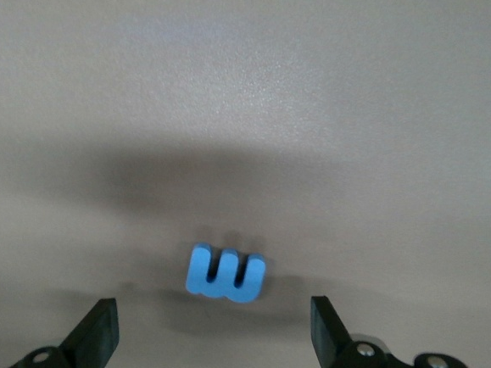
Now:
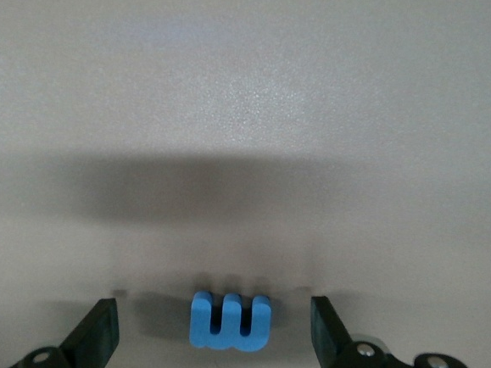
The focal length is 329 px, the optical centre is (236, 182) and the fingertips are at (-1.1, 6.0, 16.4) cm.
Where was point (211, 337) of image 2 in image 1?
[206, 285]
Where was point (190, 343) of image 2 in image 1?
[186, 289]
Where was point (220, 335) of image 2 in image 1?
[214, 284]
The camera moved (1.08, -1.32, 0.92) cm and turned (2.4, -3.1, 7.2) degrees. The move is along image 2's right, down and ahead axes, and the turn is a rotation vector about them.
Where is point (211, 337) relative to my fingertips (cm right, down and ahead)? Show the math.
Same point in image 1: (206, 285)
Lens distortion: small
Without the rotation = (206, 285) rotated by (-2.4, 3.1, -7.2) degrees = (238, 302)
Disparity in y = 302 − 337 = -35 px
Pixels from centre = 302 − 182 = 120 px
Depth = (focal length × move down − pixels from centre × move ahead) / disparity = (329 × (-1.32) − 120 × 0.92) / (-35) = (-434.28 − 110.4) / (-35) = -544.68 / (-35) = 15.6 cm
Right of the camera = (x − centre x) × depth / focal length = (211 − 236) × 15.6 / 329 = -1.2 cm
Down from the camera = (y − centre y) × depth / focal length = (337 − 182) × 15.6 / 329 = 7.3 cm
From the fingertips = (right, down, depth) − fingertips = (-1.2, 7.3, 15.6) − (-1.1, 6.0, 16.4) = (-0.1, 1.3, -0.8) cm
Between the fingers? maybe
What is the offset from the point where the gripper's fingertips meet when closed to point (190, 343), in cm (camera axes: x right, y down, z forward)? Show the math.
Same point in image 1: (186, 289)
Lens distortion: small
Without the rotation = (186, 289) rotated by (-2.4, 3.1, -7.2) degrees = (218, 308)
Disparity in y = 308 − 343 = -35 px
Pixels from centre = 308 − 182 = 126 px
Depth = (focal length × move down − pixels from centre × move ahead) / disparity = (329 × (-1.32) − 126 × 0.92) / (-35) = (-434.28 − 115.92) / (-35) = -550.2 / (-35) = 15.7 cm
Right of the camera = (x − centre x) × depth / focal length = (190 − 236) × 15.7 / 329 = -2.2 cm
Down from the camera = (y − centre y) × depth / focal length = (343 − 182) × 15.7 / 329 = 7.7 cm
From the fingertips = (right, down, depth) − fingertips = (-2.2, 7.7, 15.7) − (-1.1, 6.0, 16.4) = (-1.1, 1.7, -0.7) cm
Between the fingers? maybe
